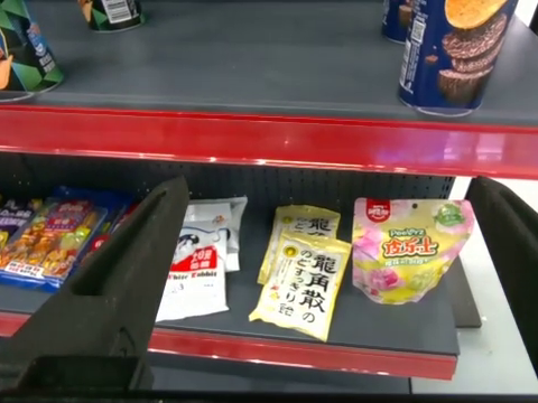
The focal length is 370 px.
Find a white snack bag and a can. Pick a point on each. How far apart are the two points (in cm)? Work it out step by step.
White snack bag: at (194, 290), depth ≈ 63.8 cm
Can: at (458, 29), depth ≈ 23.5 cm
Gap in the image plane ≈ 38.5 cm
Depth gap = 63.8 - 23.5 = 40.3 cm
Straight-line distance = √(gap in the image plane² + depth gap²) = √(38.5² + 40.3²) = 55.7 cm
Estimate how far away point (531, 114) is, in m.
0.275
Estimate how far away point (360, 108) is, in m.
0.285
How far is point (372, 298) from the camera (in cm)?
64.6
